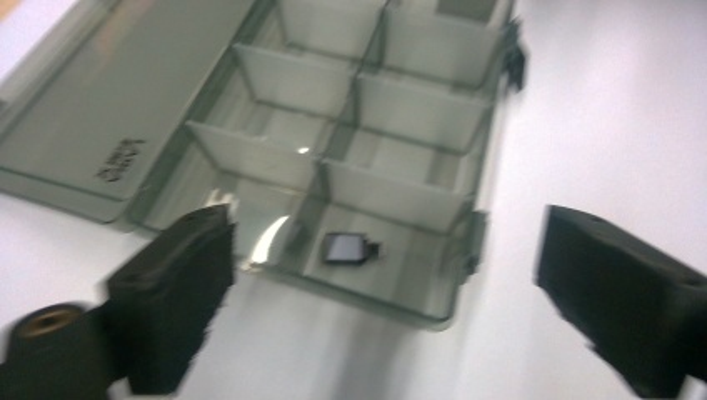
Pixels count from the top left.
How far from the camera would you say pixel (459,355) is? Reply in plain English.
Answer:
Roughly 159 millimetres from the viewpoint.
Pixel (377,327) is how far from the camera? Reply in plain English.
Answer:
164 millimetres or so.
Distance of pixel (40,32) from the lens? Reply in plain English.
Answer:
I'd estimate 244 millimetres.
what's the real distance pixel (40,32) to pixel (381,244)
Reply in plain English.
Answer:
Somewhere around 272 millimetres.
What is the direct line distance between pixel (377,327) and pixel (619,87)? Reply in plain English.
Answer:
I get 205 millimetres.
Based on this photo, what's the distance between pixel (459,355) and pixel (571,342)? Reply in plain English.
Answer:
I get 51 millimetres.
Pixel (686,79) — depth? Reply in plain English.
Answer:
Roughly 222 millimetres.
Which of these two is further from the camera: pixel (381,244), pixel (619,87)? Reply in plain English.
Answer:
Pixel (619,87) sits farther back.
